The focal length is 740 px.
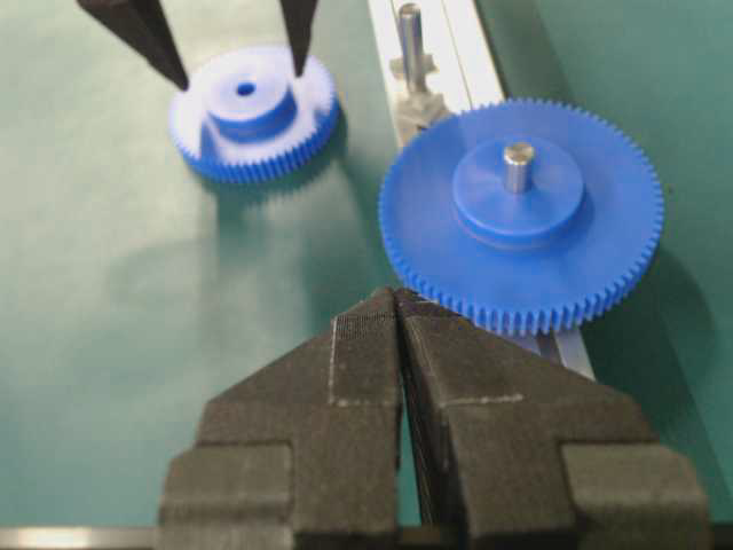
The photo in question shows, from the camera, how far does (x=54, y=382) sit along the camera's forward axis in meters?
0.370

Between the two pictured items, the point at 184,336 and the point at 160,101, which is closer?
the point at 184,336

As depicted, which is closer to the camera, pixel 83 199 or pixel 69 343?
pixel 69 343

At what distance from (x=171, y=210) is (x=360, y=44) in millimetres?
163

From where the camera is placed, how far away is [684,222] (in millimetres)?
369

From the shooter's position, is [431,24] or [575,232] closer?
[575,232]

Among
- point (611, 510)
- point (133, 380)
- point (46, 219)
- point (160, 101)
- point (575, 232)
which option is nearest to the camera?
point (611, 510)

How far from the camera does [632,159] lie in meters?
0.329

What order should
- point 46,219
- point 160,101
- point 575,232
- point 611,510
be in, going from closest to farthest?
point 611,510
point 575,232
point 46,219
point 160,101

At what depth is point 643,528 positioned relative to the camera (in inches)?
3.13

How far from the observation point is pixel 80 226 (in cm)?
42.3

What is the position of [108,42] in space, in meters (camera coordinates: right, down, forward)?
(-0.174, -0.167, 0.510)

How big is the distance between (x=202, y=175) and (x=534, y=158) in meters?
0.199

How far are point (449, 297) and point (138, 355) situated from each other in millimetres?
164

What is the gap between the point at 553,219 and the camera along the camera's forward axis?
307 mm

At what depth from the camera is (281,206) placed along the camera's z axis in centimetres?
41.0

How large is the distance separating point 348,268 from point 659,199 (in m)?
0.151

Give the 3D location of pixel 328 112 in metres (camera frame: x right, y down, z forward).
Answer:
(-0.019, -0.098, 0.423)

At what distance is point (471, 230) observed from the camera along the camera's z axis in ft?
1.046

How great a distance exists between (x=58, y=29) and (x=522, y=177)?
0.383 m

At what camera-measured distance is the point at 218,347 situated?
1.207 feet

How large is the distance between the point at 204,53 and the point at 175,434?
0.870 ft

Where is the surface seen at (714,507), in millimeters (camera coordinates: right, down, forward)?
(140, 88, 296)
